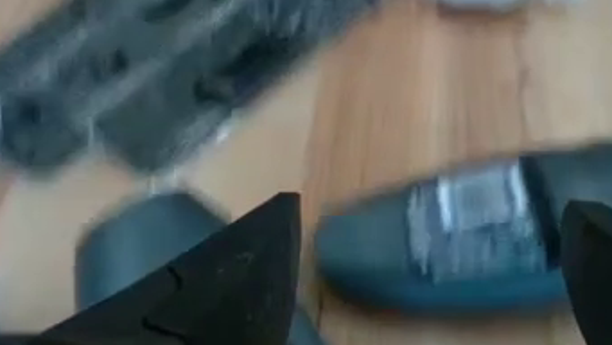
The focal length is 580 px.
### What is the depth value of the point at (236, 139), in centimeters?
Looks like 20.0 centimeters.

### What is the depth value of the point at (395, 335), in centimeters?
Looks like 16.8 centimeters.

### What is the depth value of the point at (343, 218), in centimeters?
Looks like 16.7 centimeters.

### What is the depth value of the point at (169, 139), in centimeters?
Looks like 19.7 centimeters.

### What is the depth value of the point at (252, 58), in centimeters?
Looks like 21.2 centimeters.

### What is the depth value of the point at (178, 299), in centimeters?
Looks like 7.0 centimeters.

